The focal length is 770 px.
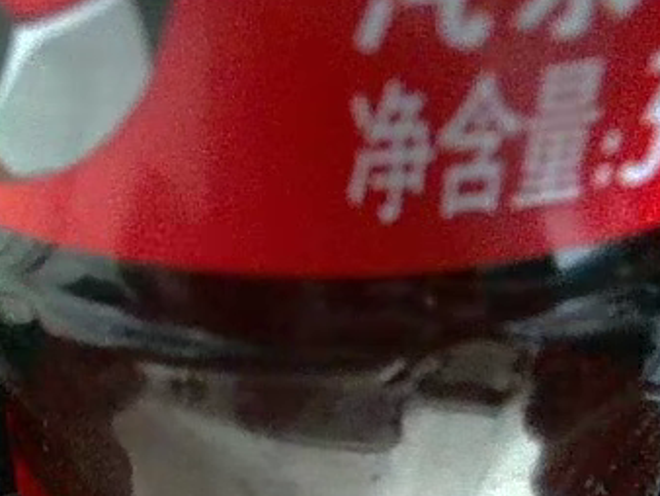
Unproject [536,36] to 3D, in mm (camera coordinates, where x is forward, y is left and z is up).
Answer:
(42, -11, 11)

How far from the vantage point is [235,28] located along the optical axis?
0.04 meters

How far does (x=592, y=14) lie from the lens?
4.2cm

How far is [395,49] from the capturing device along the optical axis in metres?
0.04

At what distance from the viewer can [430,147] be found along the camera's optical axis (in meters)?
0.04

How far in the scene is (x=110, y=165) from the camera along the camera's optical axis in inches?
1.80

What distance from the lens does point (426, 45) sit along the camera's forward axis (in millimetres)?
41

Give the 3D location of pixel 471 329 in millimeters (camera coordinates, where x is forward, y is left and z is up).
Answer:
(53, -9, -5)

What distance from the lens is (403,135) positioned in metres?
0.04

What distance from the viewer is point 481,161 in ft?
0.15

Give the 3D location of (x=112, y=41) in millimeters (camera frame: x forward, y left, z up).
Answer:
(41, 12, 11)

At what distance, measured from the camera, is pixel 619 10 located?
0.138 feet
